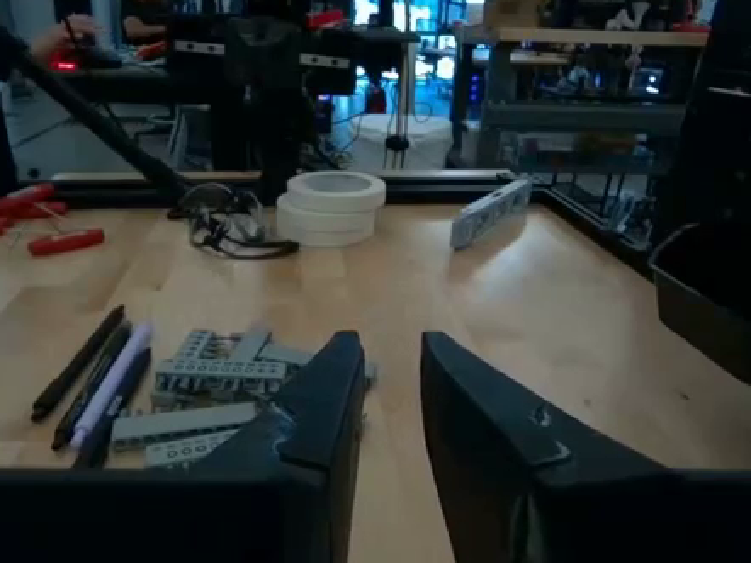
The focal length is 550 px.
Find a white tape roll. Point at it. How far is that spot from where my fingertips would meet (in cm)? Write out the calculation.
Where the fingertips would meet: at (391, 353), depth ≈ 10.9 cm
White tape roll: at (361, 196), depth ≈ 57.3 cm
Ahead = object depth - fingertip depth = 57.3 - 10.9 = 46.4 cm
Right of the fingertips ≈ 1.3 cm
Down from the fingertips ≈ -8.3 cm
Straight-line distance = sqrt(ahead^2 + right^2 + down^2) = sqrt(46.4^2 + 1.3^2 + (-8.3)^2) = 47.2 cm
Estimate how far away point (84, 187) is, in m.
0.753
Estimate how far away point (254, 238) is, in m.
0.610
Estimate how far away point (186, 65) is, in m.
0.538
